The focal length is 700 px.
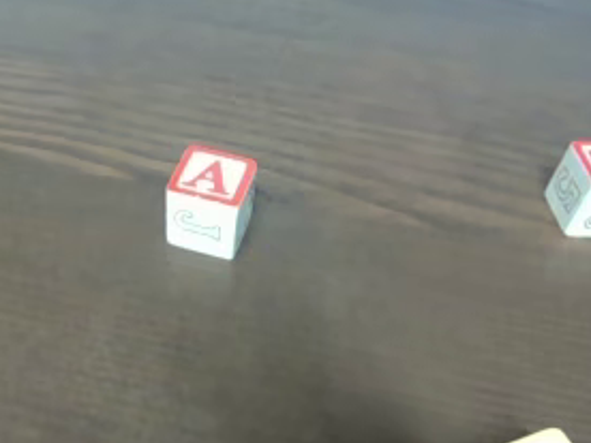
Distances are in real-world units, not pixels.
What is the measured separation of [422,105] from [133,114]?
0.495 ft

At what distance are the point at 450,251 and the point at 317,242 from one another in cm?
5.7

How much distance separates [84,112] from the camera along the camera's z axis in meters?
0.346

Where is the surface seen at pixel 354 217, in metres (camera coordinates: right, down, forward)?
(0.025, -0.001, 0.316)

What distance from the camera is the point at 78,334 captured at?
251 mm

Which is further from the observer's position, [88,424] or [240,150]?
[240,150]

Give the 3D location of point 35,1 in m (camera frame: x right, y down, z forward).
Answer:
(-0.157, -0.133, 0.415)

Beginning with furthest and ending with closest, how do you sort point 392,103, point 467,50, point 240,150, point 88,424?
point 467,50
point 392,103
point 240,150
point 88,424

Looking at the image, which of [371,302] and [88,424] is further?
[371,302]

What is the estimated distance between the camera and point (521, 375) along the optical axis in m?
0.267

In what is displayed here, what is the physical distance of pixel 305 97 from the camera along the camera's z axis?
37.7 cm

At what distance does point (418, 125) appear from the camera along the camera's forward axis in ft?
1.221

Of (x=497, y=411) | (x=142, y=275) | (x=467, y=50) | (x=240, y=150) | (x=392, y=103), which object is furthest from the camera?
(x=467, y=50)

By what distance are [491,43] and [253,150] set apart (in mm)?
180

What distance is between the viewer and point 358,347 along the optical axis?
0.266 meters

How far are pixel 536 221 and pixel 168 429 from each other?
195mm

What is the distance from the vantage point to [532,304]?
29.4 cm

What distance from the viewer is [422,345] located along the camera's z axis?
0.271 metres

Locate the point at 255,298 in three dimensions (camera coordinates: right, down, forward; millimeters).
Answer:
(-16, 31, 276)

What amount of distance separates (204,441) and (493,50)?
0.997 feet

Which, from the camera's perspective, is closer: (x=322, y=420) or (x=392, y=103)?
(x=322, y=420)

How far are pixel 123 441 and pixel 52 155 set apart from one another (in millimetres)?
153

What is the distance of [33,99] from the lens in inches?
13.69
